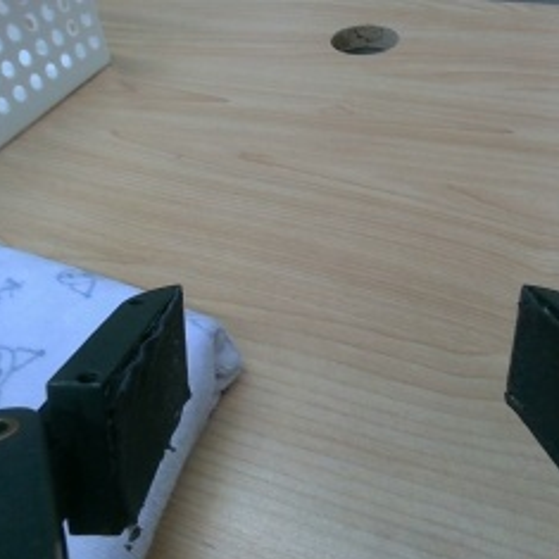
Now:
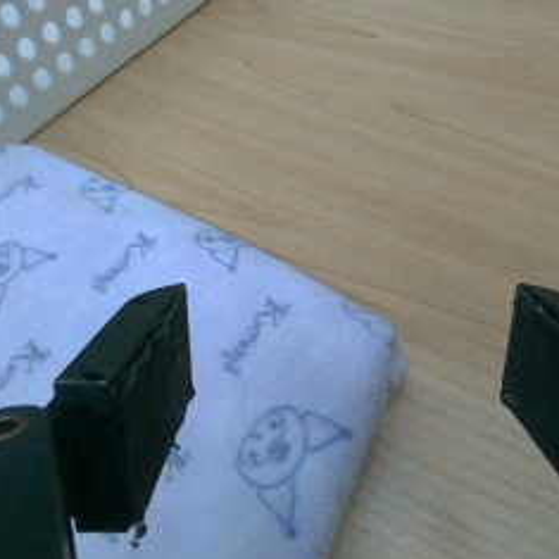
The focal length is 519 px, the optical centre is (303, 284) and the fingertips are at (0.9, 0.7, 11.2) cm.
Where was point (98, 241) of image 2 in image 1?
out of view
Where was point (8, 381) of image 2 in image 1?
out of view
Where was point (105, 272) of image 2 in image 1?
out of view
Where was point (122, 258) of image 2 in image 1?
out of view
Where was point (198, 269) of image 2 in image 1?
[59, 300]
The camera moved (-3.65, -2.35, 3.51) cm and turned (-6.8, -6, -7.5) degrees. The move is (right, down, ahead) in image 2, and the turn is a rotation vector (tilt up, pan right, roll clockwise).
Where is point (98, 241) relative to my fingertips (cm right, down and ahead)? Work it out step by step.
Same point in image 1: out of view, so can't triangulate
Estimated depth ≈ 18.0 cm
Right of the camera = (x − centre x) × depth / focal length = (98 − 303) × 18.0 / 519 = -7.1 cm
Down from the camera = (y − centre y) × depth / focal length = (241 − 284) × 18.0 / 519 = -1.5 cm
From the fingertips = (right, down, depth) − fingertips = (-7.1, -1.5, 18.0) − (0.9, 0.7, 11.2) = (-8.0, -2.2, 6.8) cm
Between the fingers? no
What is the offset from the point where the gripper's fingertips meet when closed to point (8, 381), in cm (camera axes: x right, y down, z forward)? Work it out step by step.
Same point in image 1: out of view, so can't triangulate
Estimated depth ≈ 15.0 cm
Right of the camera = (x − centre x) × depth / focal length = (8 − 303) × 15.0 / 519 = -8.5 cm
Down from the camera = (y − centre y) × depth / focal length = (381 − 284) × 15.0 / 519 = 2.8 cm
From the fingertips = (right, down, depth) − fingertips = (-8.5, 2.8, 15.0) − (0.9, 0.7, 11.2) = (-9.4, 2.1, 3.8) cm
Between the fingers? no
